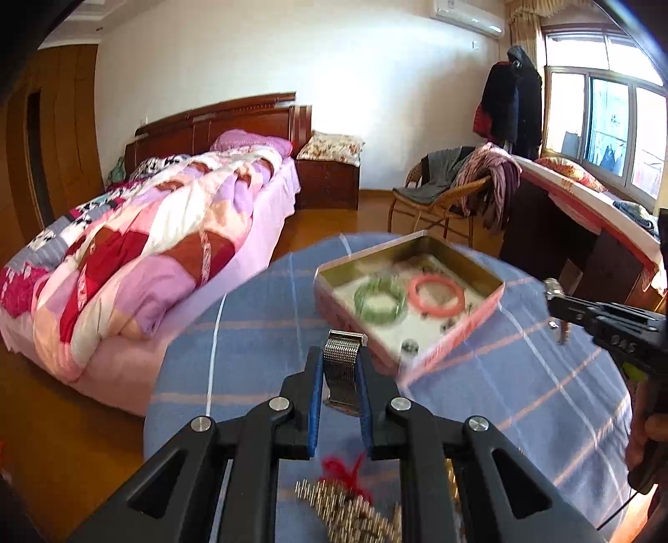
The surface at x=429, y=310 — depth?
0.296 metres.

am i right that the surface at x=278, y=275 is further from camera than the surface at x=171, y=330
Nope.

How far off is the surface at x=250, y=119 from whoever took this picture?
1.797 metres.

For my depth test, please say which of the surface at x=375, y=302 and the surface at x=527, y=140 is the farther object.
The surface at x=527, y=140.

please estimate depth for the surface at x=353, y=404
0.127 metres.

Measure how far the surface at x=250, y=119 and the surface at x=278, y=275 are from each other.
2.159 metres.

